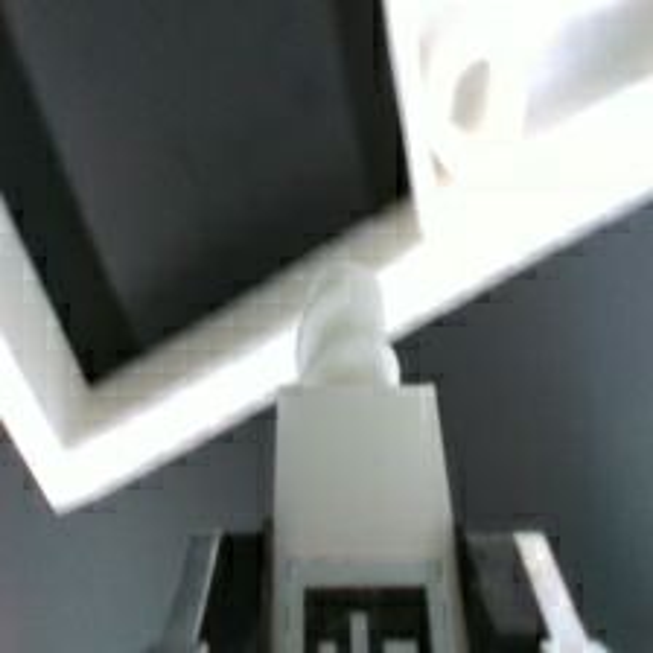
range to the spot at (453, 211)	19.4 centimeters
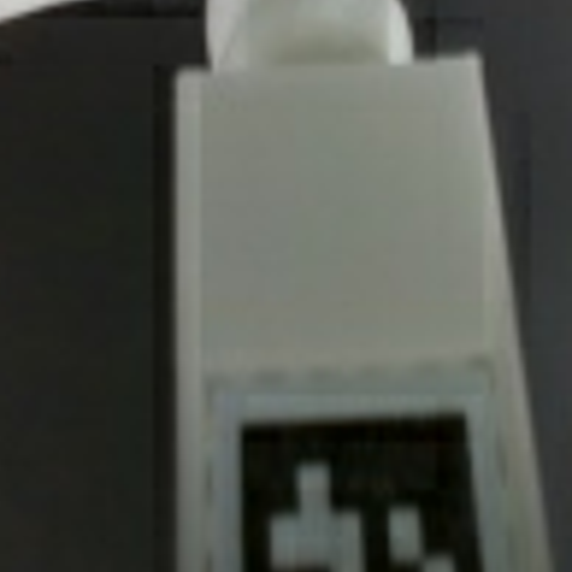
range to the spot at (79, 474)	31.2 centimeters
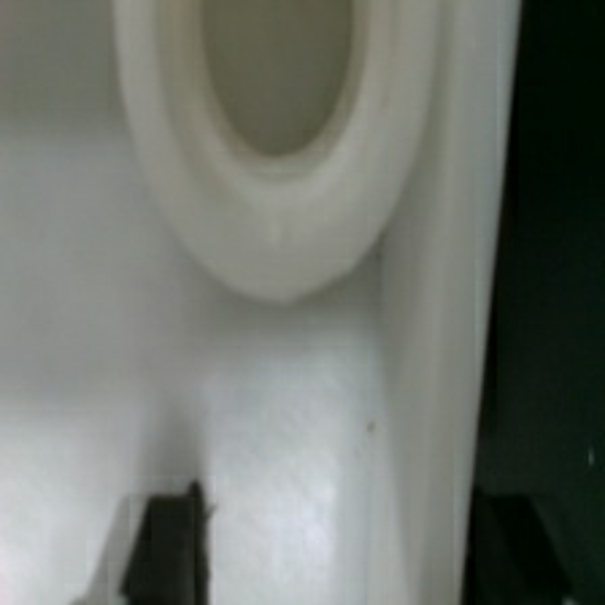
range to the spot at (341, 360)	8.8 centimeters
